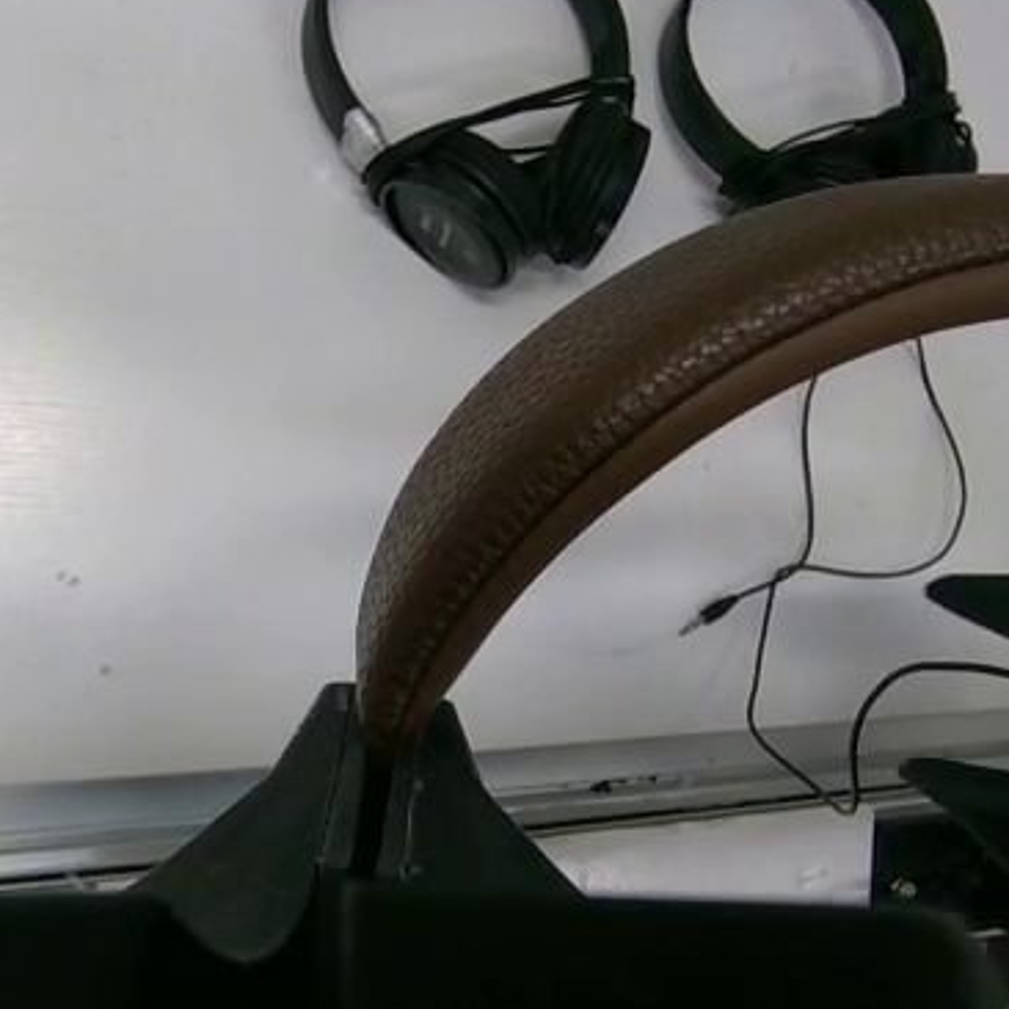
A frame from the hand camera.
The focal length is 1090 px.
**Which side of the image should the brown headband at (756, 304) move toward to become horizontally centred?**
left

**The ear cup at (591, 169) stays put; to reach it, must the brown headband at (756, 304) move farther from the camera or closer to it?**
farther

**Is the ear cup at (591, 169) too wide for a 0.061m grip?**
No.

